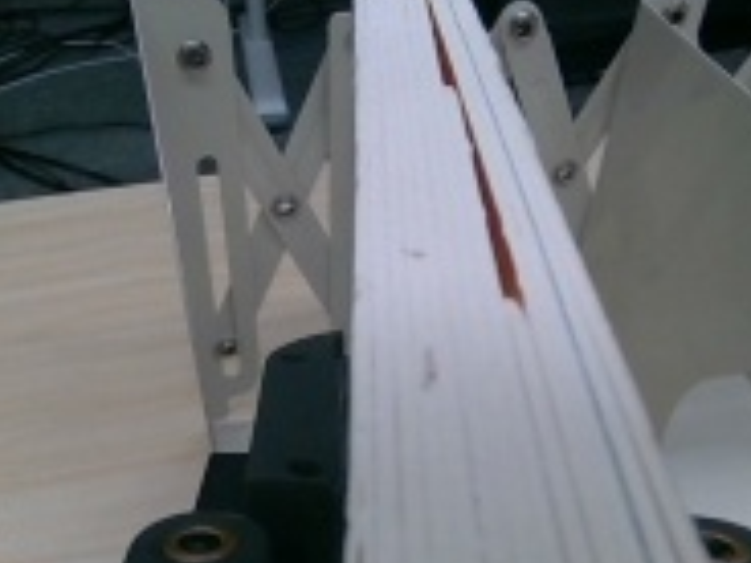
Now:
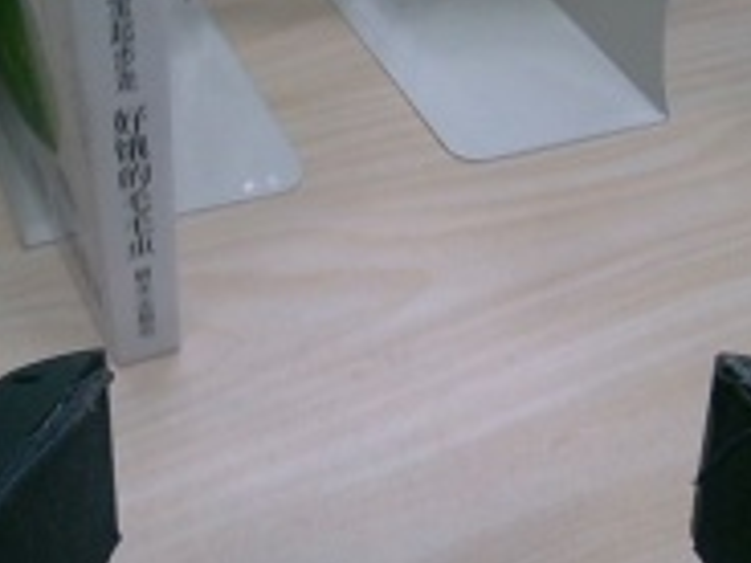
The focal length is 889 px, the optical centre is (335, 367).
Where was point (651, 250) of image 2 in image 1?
out of view
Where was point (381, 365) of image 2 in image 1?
out of view
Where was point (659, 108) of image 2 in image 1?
out of view
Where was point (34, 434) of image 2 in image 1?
on the gripper
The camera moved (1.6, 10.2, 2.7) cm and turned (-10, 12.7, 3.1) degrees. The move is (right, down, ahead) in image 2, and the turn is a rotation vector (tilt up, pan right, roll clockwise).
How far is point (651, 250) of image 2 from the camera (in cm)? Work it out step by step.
Same point in image 1: out of view, so can't triangulate
Estimated depth ≈ 26.5 cm
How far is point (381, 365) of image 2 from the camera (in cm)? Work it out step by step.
Same point in image 1: out of view, so can't triangulate
Estimated depth ≈ 22.6 cm
